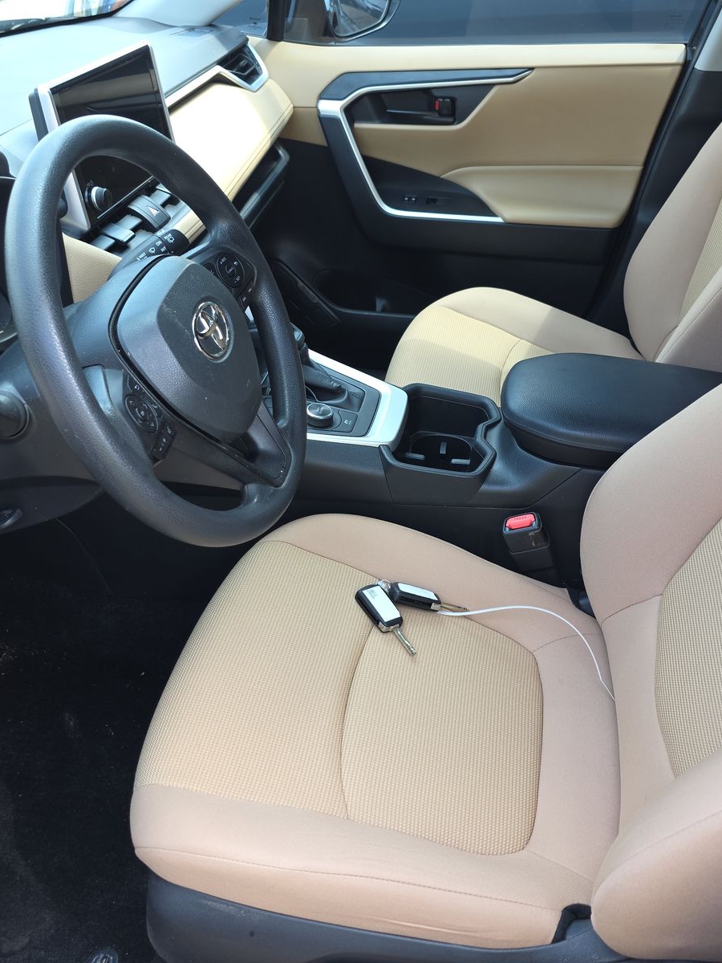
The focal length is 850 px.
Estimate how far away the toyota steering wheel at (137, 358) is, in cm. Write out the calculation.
Edge pixels: (70, 120), (245, 542)
Real size ~ 39.8 cm
Apparent size = sqrt((245 - 70)**2 + (542 - 120)**2) = 457 px
Depth = focal length * real size / apparent size = 850 * 39.8 / 457 = 74.0 cm
